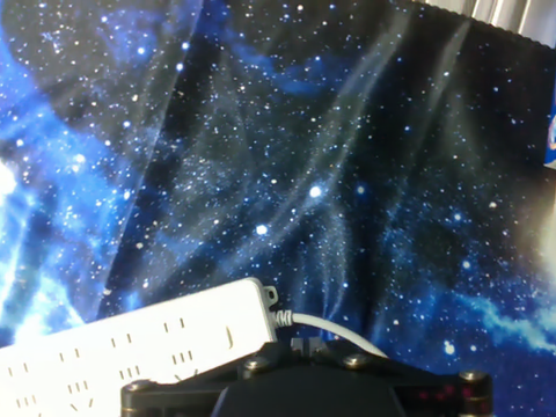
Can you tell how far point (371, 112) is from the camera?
roughly 0.42 metres

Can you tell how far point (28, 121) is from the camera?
roughly 0.46 metres

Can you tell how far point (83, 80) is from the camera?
roughly 0.45 metres

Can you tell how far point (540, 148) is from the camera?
roughly 0.41 metres

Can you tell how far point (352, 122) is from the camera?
roughly 0.42 metres

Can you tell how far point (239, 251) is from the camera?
roughly 0.43 metres

